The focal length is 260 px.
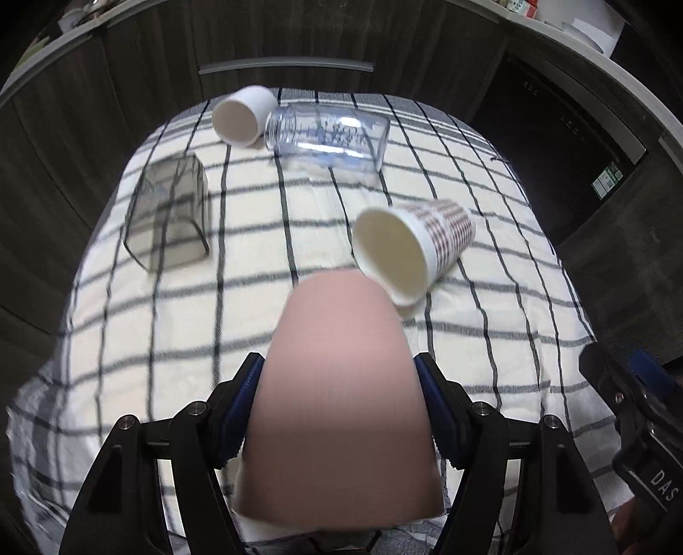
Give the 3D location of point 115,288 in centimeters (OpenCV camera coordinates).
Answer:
(-20.9, -0.2, 18.1)

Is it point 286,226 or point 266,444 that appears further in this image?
point 286,226

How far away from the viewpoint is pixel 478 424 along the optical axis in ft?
0.21

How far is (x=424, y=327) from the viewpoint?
203mm

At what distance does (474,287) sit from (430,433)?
0.602ft

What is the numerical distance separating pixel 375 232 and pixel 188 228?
139mm

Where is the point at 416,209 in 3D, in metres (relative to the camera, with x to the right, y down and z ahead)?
(0.055, -0.056, 0.171)

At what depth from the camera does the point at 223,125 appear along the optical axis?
250 millimetres

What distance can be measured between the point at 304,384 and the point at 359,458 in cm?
2.9

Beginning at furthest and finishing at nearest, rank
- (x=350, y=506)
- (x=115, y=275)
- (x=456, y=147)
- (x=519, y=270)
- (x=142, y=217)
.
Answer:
(x=456, y=147) → (x=519, y=270) → (x=115, y=275) → (x=142, y=217) → (x=350, y=506)

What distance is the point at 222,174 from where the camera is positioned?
9.94 inches

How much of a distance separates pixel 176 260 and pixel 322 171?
17.7cm

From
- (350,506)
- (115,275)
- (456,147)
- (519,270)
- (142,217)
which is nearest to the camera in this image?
(350,506)

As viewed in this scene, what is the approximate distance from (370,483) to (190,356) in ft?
0.53

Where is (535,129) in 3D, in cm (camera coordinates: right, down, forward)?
(53.7, -43.9, 45.8)

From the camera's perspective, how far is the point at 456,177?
296 millimetres

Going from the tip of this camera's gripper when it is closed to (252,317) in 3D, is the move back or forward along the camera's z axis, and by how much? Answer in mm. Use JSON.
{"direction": "forward", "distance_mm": 59}

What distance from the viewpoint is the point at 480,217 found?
269 millimetres

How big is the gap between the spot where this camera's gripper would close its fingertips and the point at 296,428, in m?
0.06

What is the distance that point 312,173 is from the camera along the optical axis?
26.5 centimetres

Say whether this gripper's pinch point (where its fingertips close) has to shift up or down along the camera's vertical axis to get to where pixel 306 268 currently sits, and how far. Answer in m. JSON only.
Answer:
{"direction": "up", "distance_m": 0.052}

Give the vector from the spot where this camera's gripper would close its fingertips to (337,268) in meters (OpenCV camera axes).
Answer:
(0.000, -0.053, 0.089)

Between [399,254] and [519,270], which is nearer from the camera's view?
[399,254]

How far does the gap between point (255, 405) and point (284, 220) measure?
184 mm

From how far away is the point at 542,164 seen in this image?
0.47 meters

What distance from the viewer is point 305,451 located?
6.7 cm

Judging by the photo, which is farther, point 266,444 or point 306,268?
point 306,268
